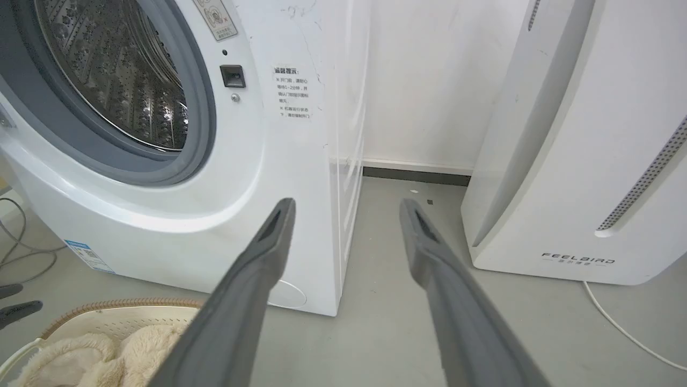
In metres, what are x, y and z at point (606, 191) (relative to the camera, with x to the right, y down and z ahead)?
(0.428, 0.001, 0.413)

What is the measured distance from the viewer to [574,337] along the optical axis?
510 millimetres

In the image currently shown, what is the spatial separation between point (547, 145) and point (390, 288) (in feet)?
1.357

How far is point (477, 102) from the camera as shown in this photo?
27.78 inches

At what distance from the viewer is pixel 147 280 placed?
0.589 metres

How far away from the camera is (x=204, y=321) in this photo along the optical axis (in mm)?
61

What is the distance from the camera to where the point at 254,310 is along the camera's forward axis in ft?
0.225

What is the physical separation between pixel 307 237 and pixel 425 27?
57.8cm

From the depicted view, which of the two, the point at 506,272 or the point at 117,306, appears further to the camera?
the point at 506,272

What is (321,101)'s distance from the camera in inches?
9.70

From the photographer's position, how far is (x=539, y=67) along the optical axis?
39.3cm

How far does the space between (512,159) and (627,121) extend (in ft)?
0.511

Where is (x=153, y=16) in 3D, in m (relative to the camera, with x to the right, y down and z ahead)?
(-0.175, -0.161, 0.237)

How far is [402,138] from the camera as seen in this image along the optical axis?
822 millimetres

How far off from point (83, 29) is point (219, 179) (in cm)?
47.5

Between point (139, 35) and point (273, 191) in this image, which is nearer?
point (273, 191)

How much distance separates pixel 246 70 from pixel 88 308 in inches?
18.64

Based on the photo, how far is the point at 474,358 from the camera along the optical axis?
5.6 cm

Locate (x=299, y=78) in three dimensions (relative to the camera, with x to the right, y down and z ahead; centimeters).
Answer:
(-3.8, -10.0, 23.7)

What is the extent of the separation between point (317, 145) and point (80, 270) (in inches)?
31.01

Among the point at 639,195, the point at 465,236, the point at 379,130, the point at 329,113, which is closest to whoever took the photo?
the point at 329,113

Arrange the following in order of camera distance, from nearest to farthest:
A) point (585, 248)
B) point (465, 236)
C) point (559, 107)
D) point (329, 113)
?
1. point (329, 113)
2. point (559, 107)
3. point (585, 248)
4. point (465, 236)

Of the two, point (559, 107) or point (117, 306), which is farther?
point (117, 306)
